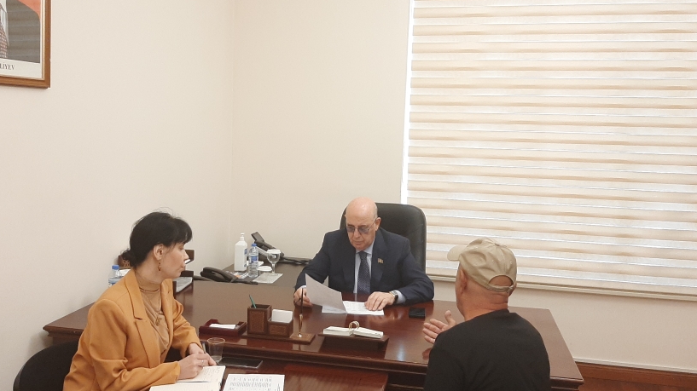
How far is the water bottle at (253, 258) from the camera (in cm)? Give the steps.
Edge pixels: (252, 242), (253, 278)
Physical size across the view ≈ 21.7 cm
Size in pixels = √((253 − 252)² + (278 − 242)²) = 36 px
Focal length ≈ 650 px
Depth = focal length × physical size ÷ size in pixels = 650 × 21.7 ÷ 36 = 391.8 cm
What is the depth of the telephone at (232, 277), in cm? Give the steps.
Edge pixels: (201, 271), (257, 283)
Physical size across the view ≈ 34.1 cm
Size in pixels = √((257 − 201)² + (283 − 271)²) = 57 px
Depth = focal length × physical size ÷ size in pixels = 650 × 34.1 ÷ 57 = 388.9 cm
